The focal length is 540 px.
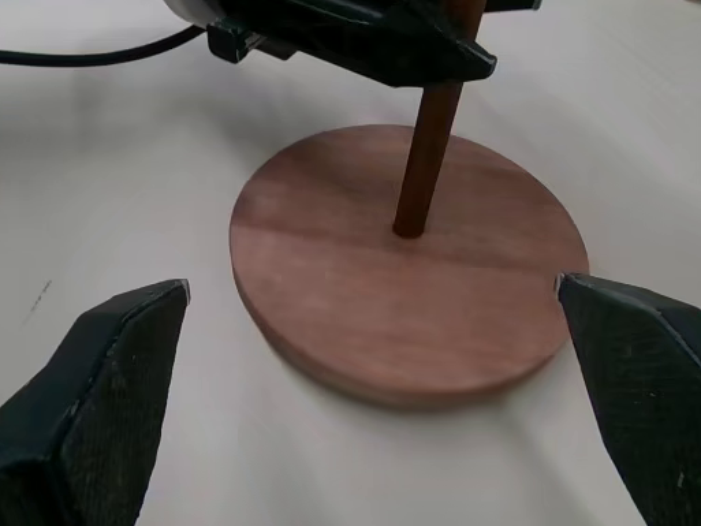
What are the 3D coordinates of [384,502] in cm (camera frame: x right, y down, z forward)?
(1.0, 7.4, 17.1)

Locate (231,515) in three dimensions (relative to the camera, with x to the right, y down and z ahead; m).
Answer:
(-0.036, 0.077, 0.164)

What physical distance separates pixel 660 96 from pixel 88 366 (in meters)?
0.341

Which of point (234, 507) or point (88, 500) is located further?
point (234, 507)

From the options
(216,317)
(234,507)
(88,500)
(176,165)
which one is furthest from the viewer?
(176,165)

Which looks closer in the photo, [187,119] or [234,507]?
[234,507]

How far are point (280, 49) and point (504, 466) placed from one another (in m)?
0.161

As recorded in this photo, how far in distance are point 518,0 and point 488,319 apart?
0.113 metres

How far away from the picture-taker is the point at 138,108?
0.880 ft

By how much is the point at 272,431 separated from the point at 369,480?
35mm

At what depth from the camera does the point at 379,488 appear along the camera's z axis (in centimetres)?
17.3

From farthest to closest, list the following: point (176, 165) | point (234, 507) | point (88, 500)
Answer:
point (176, 165) > point (234, 507) > point (88, 500)

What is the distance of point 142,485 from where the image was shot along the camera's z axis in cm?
7.8

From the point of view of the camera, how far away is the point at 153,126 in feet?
0.859

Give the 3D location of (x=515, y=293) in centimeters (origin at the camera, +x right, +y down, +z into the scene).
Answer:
(6.3, 1.1, 21.0)

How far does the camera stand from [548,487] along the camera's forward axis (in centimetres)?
17.6

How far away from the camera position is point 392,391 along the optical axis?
184 mm

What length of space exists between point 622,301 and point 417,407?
0.373ft

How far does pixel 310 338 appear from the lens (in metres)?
0.193

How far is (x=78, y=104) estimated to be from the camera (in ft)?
0.875

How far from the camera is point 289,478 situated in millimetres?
172

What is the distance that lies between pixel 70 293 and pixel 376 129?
15.4 centimetres

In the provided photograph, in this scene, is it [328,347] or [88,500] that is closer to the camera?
[88,500]
